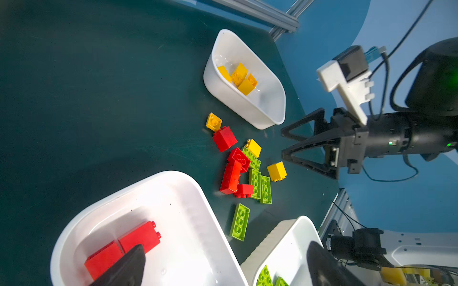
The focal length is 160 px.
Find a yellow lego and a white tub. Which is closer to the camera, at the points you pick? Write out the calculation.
Yellow lego: pixel (277, 172), depth ≈ 42.2 cm
White tub: pixel (269, 94), depth ≈ 50.0 cm
Depths: 42.2 < 50.0
Closer to the camera: yellow lego
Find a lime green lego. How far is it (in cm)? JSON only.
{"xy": [266, 195], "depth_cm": 39.6}
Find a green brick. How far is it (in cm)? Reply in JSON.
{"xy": [242, 211], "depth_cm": 33.9}
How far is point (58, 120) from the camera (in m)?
0.21
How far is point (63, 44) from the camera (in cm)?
23.6
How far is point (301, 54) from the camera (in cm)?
67.0
